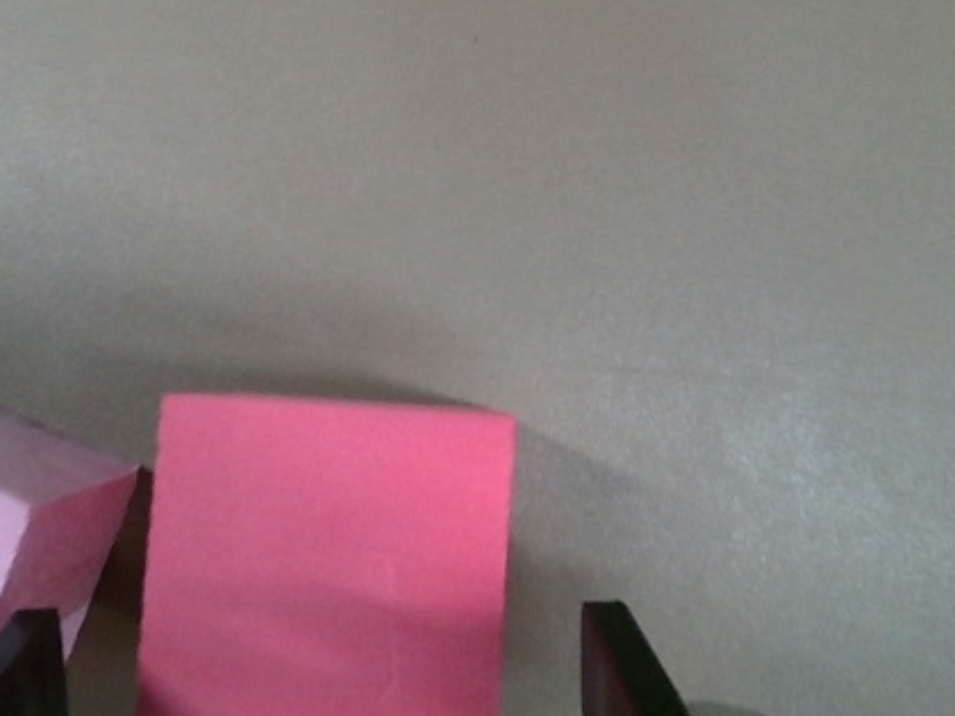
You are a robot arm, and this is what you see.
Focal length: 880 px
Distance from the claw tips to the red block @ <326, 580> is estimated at 2.8 centimeters.
